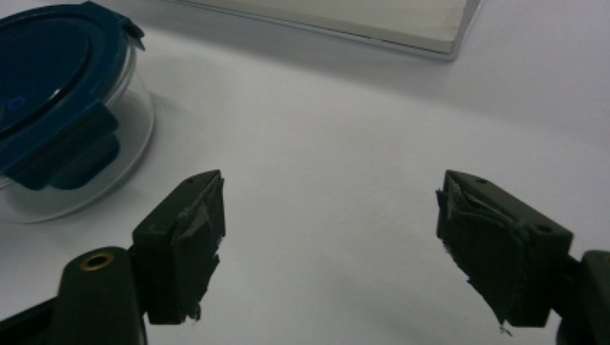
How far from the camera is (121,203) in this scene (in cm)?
20.2

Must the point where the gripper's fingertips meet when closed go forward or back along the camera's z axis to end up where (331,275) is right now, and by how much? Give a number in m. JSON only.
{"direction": "forward", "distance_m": 0.049}

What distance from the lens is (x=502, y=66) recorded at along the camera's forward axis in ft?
0.716

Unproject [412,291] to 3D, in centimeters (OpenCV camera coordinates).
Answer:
(5.3, 5.8, 15.2)

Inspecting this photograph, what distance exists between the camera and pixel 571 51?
217mm

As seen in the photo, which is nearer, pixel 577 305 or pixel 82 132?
pixel 577 305

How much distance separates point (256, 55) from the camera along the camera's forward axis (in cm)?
26.3

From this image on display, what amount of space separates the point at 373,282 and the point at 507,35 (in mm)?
213

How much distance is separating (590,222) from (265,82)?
21.7 cm

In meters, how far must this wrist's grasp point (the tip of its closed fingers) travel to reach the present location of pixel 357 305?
0.073

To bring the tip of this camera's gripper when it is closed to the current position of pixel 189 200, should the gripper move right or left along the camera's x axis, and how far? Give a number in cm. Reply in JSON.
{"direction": "left", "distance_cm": 3.8}

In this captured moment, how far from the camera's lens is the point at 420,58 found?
23.4 centimetres

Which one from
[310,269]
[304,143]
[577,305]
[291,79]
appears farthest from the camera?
[291,79]

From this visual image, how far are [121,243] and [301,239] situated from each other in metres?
0.109

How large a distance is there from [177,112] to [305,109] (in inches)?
3.93

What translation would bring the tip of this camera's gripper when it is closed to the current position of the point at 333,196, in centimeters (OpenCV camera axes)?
(0.8, 0.8, 7.2)

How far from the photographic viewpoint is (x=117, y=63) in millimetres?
176

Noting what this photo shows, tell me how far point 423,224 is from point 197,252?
128 millimetres

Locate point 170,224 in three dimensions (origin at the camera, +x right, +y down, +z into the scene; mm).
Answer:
(-30, 12, 69)

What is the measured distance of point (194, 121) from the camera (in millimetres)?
232

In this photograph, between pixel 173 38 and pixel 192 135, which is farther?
pixel 173 38

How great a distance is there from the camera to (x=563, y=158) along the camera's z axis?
176mm

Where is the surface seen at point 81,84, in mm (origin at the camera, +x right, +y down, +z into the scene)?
(-124, -49, 172)

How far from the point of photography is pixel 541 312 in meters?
0.070

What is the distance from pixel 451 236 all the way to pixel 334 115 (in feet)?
0.457

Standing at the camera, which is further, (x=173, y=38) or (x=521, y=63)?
(x=173, y=38)

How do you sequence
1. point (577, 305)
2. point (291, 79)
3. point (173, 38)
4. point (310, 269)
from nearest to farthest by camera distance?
point (577, 305) → point (310, 269) → point (291, 79) → point (173, 38)
